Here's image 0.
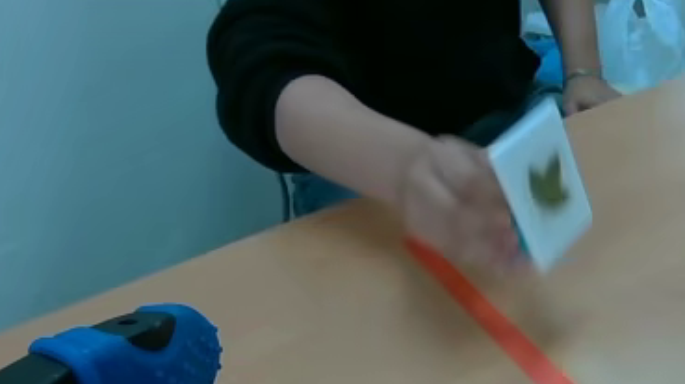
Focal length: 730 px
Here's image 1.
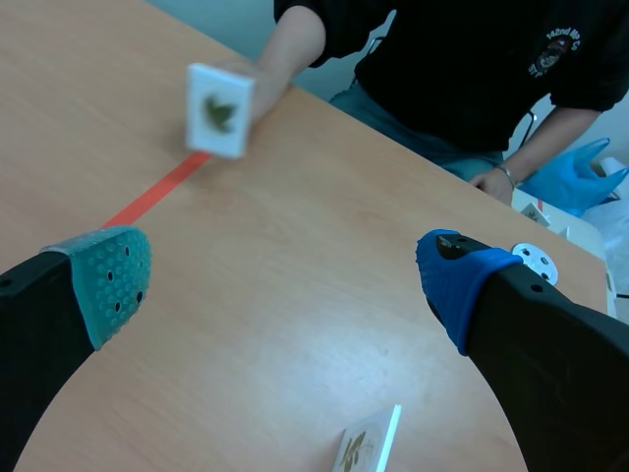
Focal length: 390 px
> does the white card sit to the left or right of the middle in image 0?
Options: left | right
right
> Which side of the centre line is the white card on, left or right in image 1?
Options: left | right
left
